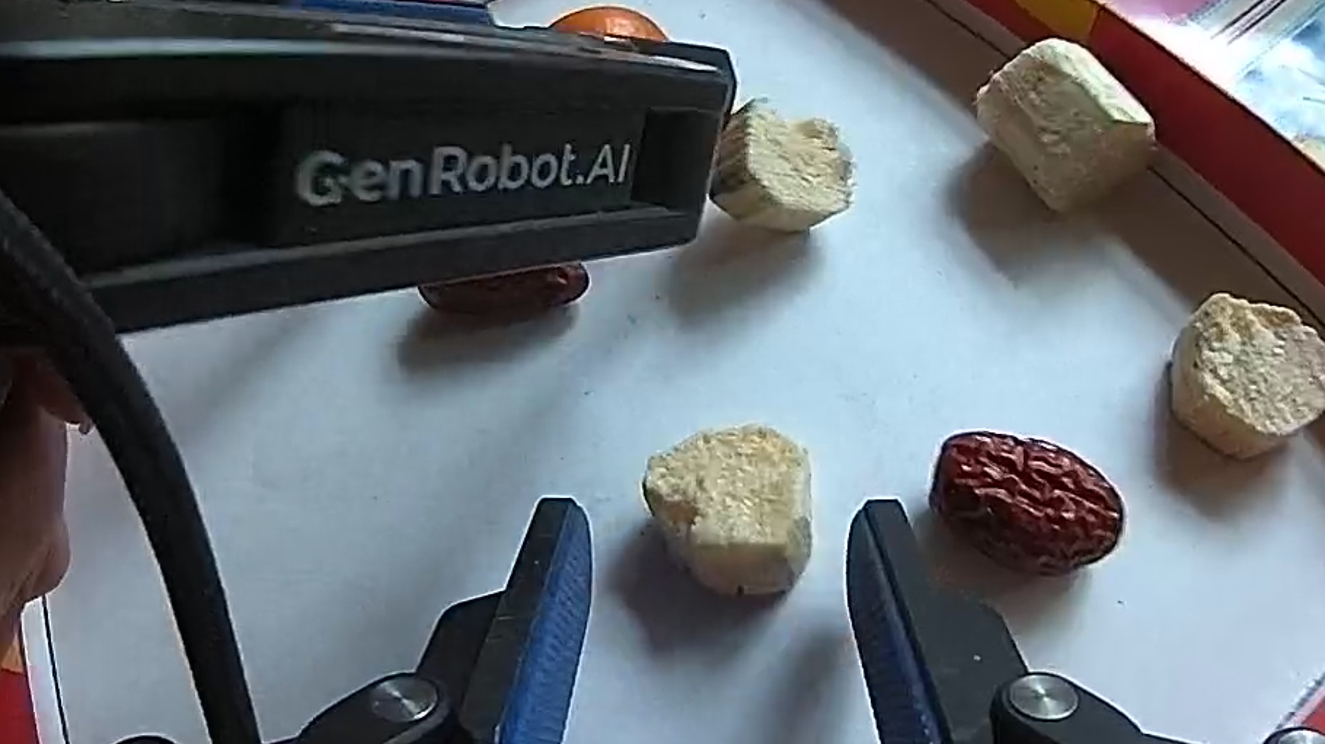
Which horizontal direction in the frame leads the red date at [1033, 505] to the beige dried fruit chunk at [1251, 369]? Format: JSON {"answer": "right"}
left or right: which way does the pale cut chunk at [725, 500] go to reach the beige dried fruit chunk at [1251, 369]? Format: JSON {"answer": "right"}
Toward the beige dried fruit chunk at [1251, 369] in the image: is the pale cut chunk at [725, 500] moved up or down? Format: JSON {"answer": "up"}
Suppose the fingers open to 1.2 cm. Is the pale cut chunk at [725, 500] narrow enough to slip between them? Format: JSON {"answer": false}
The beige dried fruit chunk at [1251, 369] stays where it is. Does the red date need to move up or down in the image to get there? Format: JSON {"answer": "up"}
